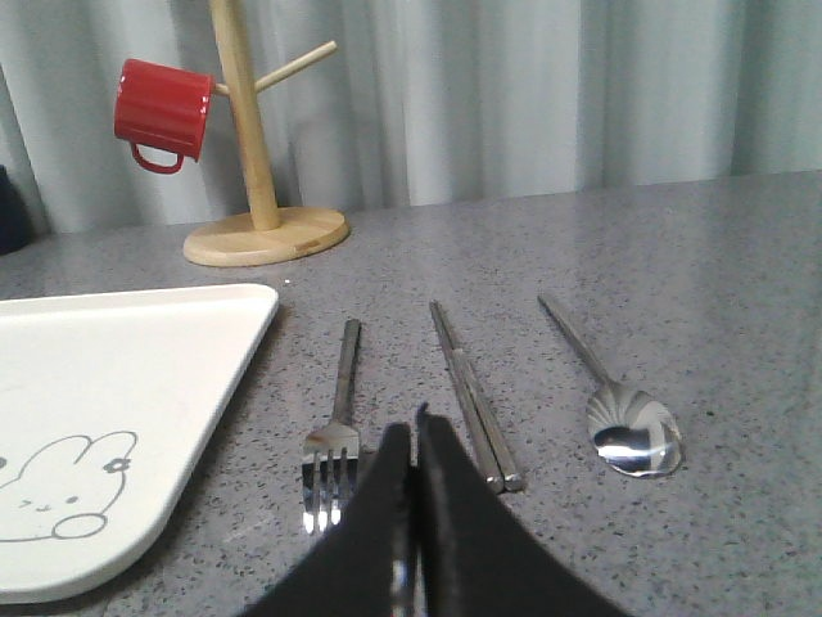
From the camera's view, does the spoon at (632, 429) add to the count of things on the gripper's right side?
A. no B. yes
B
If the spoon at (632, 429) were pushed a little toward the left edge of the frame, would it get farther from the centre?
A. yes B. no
B
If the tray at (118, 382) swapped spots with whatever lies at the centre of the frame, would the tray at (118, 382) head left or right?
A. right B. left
A
